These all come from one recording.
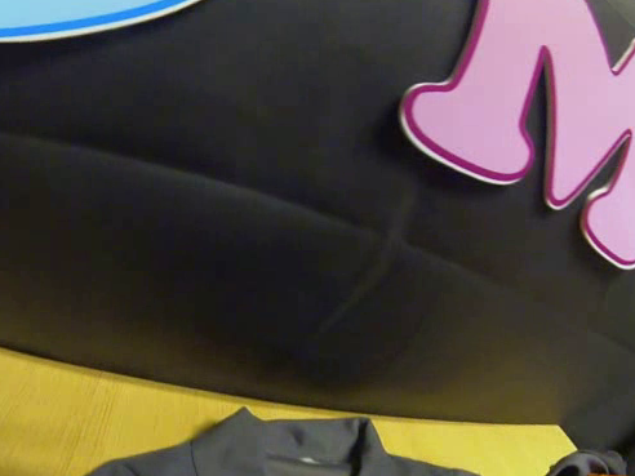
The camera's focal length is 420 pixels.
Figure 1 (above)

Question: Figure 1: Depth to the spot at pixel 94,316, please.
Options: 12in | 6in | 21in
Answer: 12in

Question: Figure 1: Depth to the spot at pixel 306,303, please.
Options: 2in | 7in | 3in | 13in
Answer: 13in

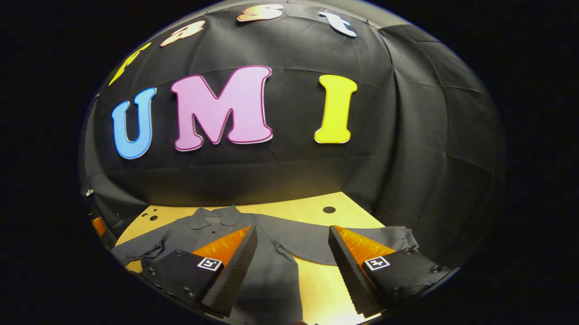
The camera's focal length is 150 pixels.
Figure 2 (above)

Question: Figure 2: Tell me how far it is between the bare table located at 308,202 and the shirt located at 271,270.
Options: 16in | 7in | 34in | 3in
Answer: 16in

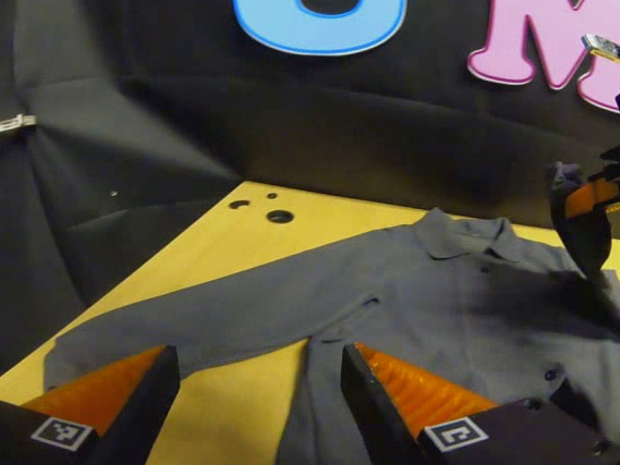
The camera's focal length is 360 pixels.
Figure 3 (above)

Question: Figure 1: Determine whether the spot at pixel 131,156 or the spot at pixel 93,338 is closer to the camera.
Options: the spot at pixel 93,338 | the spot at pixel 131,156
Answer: the spot at pixel 131,156

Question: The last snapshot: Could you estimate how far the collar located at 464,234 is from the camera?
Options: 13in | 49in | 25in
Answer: 25in

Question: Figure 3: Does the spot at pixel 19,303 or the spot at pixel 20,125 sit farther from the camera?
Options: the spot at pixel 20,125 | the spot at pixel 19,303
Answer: the spot at pixel 19,303

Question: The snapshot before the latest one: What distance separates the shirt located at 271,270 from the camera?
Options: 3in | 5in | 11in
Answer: 11in

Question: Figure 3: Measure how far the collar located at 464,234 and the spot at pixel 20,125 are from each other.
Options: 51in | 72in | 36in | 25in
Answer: 36in

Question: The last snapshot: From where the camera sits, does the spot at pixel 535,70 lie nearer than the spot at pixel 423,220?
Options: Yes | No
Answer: Yes

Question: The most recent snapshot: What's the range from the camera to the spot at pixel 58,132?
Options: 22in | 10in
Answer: 22in

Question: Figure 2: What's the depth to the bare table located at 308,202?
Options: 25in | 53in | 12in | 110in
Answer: 25in

